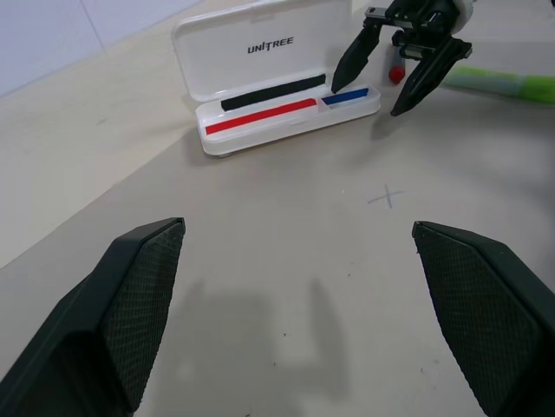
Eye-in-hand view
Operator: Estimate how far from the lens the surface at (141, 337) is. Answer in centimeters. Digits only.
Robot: 7.1
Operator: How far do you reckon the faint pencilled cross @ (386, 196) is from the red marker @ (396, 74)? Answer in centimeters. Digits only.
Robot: 18.7
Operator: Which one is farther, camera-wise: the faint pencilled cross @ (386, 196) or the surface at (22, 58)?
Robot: surface at (22, 58)
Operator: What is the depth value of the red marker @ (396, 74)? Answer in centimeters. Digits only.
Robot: 37.1
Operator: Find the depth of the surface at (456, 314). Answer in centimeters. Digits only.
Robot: 8.1
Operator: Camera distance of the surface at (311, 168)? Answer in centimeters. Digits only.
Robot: 29.4
